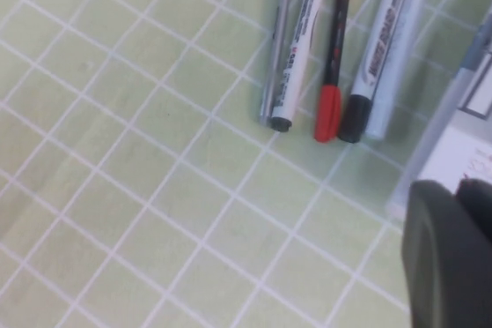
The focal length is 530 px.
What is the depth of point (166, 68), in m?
0.408
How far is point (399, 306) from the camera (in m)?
0.336
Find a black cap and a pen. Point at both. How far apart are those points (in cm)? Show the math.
Black cap: pixel (358, 108), depth ≈ 36.9 cm
Pen: pixel (329, 111), depth ≈ 37.3 cm
Offset in the image plane ≈ 2.0 cm
Depth offset = 37.3 - 36.9 = 0.4 cm
Distance = √(offset in the image plane² + depth offset²) = √(2.0² + 0.4²) = 2.0 cm
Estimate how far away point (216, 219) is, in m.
0.366
